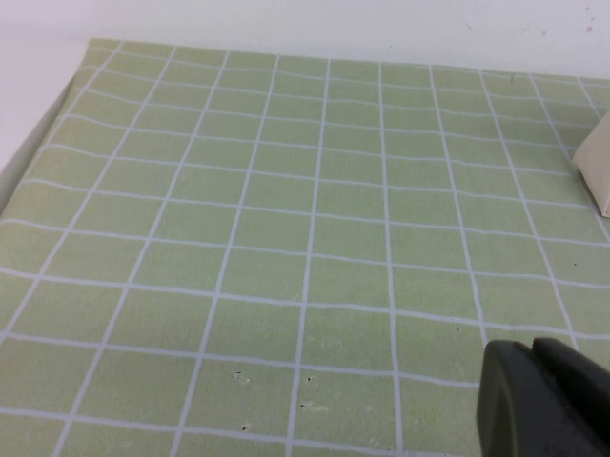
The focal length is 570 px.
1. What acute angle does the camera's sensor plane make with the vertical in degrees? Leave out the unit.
40
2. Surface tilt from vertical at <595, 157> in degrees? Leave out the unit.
5
